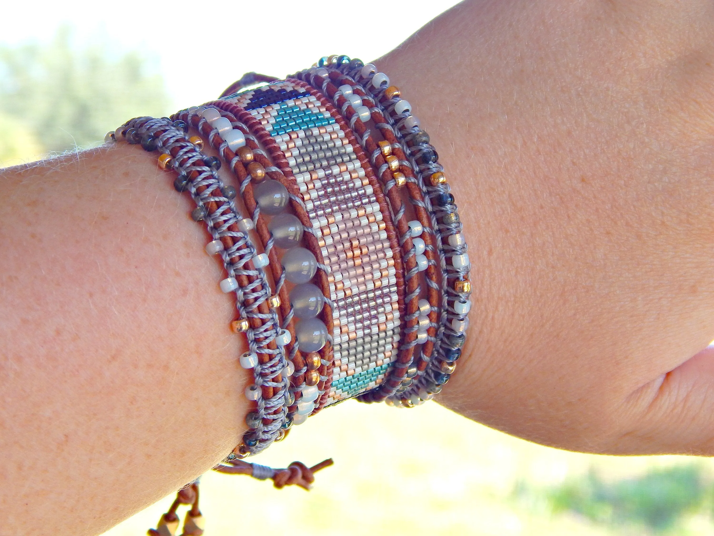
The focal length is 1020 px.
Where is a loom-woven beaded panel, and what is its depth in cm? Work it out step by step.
Pixel: (339, 230)
Endpoints: (288, 81), (382, 379)
Apparent size = sqrt((382 - 288)**2 + (379 - 81)**2) = 312 px
True size ~ 5.2 cm
Depth = focal length * true size / apparent size = 1020 * 5.2 / 312 = 17.0 cm
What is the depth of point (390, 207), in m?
0.17
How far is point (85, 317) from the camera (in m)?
0.15
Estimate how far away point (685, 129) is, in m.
0.18
